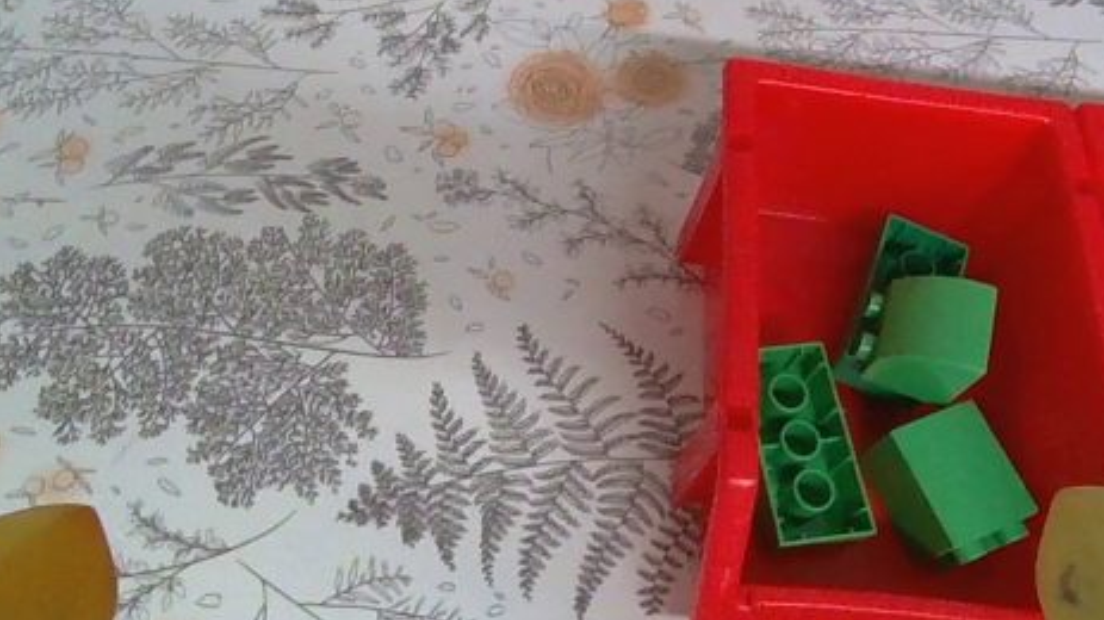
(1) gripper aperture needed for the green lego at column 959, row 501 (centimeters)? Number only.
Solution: 4.1
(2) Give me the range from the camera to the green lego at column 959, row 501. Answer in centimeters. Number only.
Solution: 28.3
